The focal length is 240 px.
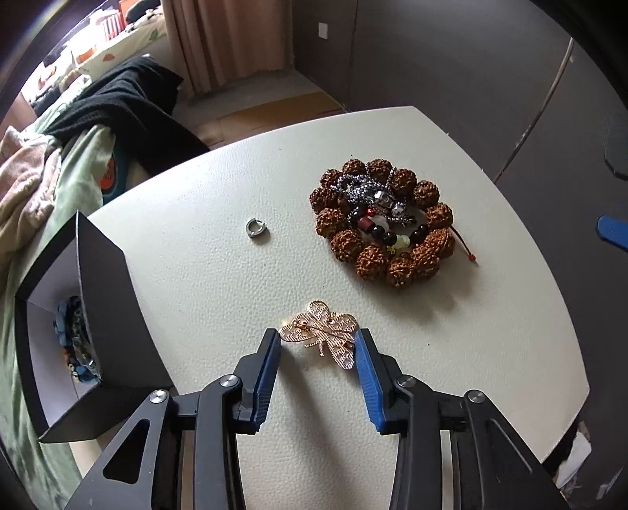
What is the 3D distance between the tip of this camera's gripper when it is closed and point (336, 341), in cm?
1.6

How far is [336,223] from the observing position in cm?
13.5

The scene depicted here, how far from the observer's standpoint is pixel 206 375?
11.5 centimetres

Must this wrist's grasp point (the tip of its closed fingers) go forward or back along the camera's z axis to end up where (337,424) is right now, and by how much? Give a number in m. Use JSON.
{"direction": "back", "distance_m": 0.025}

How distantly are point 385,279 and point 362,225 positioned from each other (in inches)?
1.34

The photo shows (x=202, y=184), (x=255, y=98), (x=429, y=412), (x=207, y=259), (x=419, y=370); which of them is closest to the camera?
(x=429, y=412)

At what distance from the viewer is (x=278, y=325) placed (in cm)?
12.7

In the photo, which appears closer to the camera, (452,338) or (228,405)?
(228,405)

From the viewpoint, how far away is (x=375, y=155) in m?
0.176

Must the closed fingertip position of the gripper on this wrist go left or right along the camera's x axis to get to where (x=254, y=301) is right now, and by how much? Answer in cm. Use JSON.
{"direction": "left", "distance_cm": 3.4}

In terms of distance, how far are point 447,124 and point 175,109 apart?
1.379 metres

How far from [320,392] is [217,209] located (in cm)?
13.5

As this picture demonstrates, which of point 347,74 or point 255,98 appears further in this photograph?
point 255,98

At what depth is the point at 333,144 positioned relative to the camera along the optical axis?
181 millimetres

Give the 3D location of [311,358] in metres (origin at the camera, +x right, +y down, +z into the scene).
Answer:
(-0.002, 0.045, 0.120)

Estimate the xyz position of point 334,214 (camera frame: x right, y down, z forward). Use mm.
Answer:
(11, -34, 137)

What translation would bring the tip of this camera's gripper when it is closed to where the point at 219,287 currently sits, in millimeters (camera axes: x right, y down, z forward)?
(-57, -26, 5)

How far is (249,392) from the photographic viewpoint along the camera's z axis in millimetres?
73

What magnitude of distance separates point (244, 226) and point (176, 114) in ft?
4.515

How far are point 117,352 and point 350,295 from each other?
0.427 feet

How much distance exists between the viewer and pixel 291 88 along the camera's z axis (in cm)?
101.5

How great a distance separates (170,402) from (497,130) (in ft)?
2.138

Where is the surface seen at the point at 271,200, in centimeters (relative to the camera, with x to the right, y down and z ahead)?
(-3.1, -5.0, 15.9)

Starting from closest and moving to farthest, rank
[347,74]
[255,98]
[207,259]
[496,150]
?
[207,259] < [496,150] < [347,74] < [255,98]

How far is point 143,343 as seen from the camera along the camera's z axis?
0.109 meters

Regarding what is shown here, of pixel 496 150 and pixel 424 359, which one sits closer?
pixel 424 359

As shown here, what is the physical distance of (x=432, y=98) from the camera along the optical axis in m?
0.476
